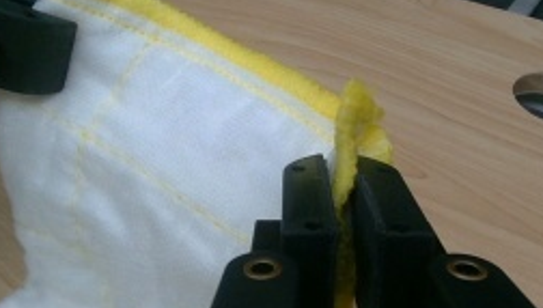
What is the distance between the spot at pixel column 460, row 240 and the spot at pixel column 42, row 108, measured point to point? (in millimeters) 179 mm.
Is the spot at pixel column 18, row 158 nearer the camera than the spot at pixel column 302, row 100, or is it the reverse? The spot at pixel column 302, row 100.
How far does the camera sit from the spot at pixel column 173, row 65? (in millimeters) 119 mm.
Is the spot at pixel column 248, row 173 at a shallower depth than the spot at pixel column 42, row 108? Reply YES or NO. YES.
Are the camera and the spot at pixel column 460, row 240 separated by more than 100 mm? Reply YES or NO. YES.
